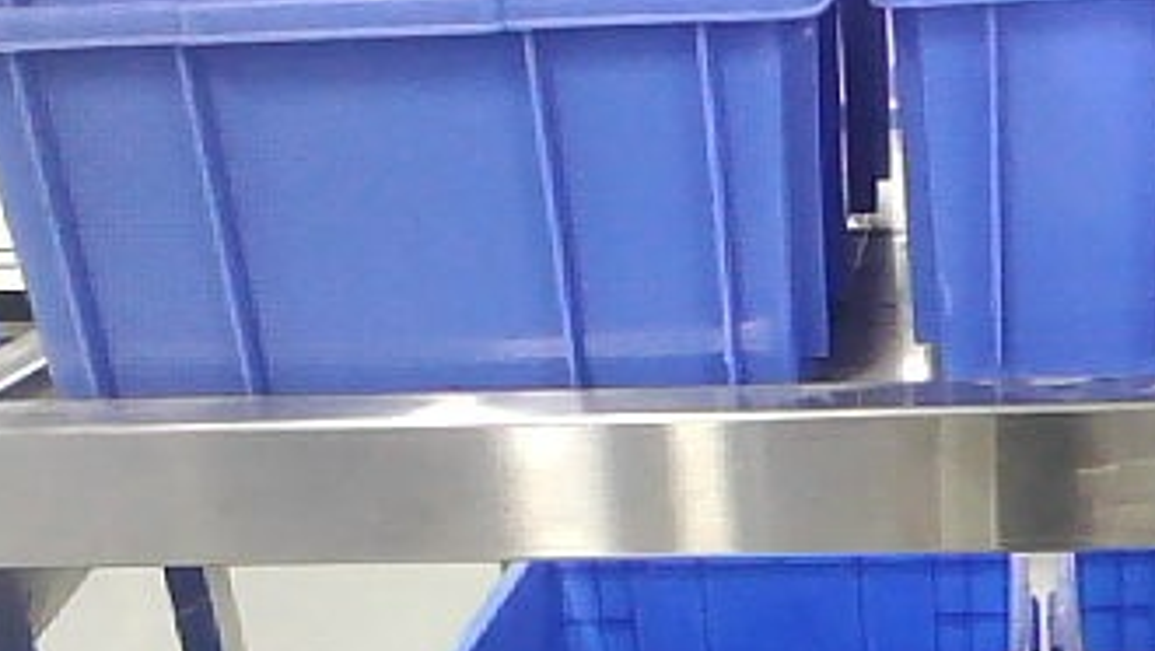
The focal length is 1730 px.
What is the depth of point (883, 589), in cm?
140.2
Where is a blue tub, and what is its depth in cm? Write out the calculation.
Location: (530, 187)
Opposite edges: (17, 230), (825, 150)
Apparent size = sqrt((825 - 17)^2 + (230 - 150)^2) = 812 px
Physical size ≈ 32.1 cm
Distance = focal length * physical size / apparent size = 1730 * 32.1 / 812 = 68.4 cm
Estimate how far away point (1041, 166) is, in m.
0.668
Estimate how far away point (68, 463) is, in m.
0.682
